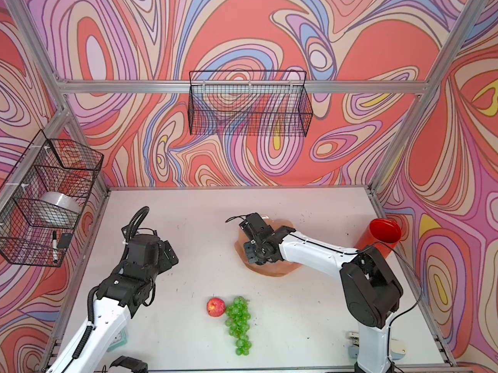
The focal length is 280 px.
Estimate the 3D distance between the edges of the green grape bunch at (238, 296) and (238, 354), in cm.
15.9
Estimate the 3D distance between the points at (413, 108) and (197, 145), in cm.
78.9
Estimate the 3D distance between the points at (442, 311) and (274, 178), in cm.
75.5
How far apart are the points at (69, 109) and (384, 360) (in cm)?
116.1
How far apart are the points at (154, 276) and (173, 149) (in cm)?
63.3
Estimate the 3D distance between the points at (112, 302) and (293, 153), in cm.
90.0
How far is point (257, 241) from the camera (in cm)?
76.6
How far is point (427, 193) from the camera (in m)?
0.950
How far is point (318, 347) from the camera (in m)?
0.828
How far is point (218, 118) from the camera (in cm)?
104.0
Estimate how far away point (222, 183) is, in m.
1.267
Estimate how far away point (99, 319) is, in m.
0.491
